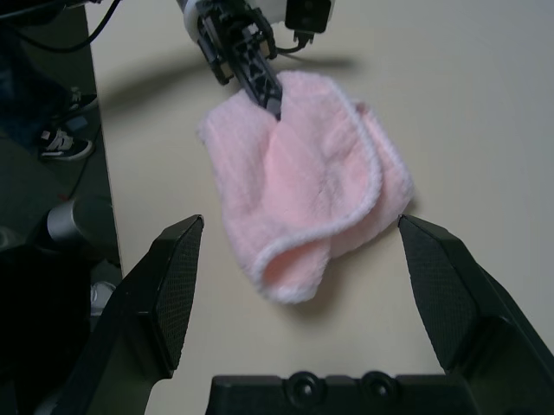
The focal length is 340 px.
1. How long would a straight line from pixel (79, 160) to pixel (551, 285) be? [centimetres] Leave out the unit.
141.6
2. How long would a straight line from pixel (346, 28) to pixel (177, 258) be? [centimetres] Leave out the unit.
36.2
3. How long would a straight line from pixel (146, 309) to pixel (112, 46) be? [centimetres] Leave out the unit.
44.2
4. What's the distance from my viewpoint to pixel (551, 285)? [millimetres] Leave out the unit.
235
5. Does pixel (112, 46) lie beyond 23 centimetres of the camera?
yep
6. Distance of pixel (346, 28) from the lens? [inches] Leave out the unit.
14.7
